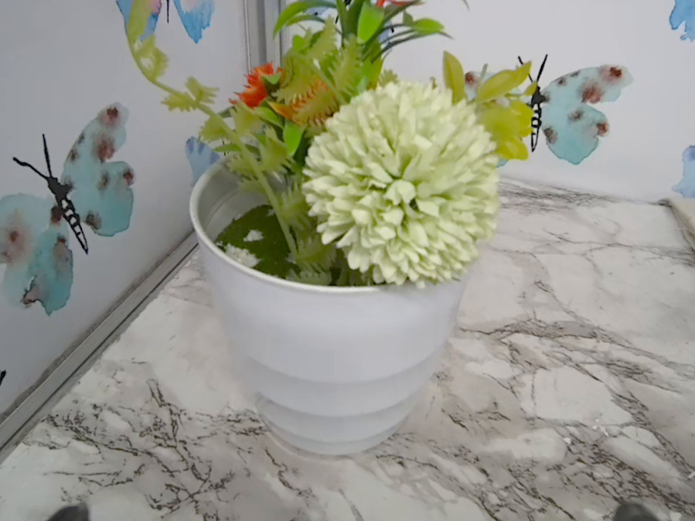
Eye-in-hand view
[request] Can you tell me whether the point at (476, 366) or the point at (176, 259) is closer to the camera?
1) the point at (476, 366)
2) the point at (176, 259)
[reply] 1) the point at (476, 366)
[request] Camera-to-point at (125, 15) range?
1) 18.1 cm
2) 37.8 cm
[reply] 2) 37.8 cm
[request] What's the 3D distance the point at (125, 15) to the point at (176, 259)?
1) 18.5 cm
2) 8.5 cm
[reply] 1) 18.5 cm
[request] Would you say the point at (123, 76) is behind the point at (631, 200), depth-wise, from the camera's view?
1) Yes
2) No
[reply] 2) No
